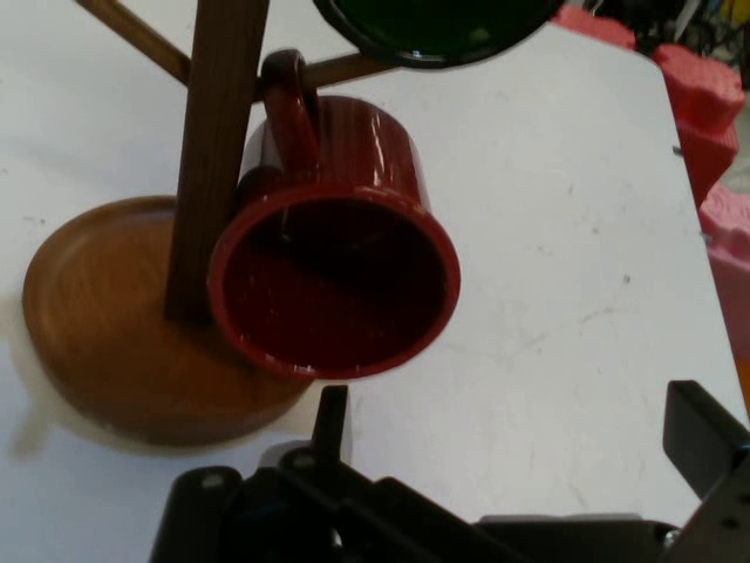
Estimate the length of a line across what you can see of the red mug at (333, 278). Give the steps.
Actual size: about 12.0 cm
Endpoints: (307, 379), (379, 109)
Size in the image = sqrt((379 - 307)^2 + (379 - 109)^2) = 279 px
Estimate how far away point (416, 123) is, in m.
0.563
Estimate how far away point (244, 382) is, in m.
0.319
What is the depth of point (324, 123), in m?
0.283
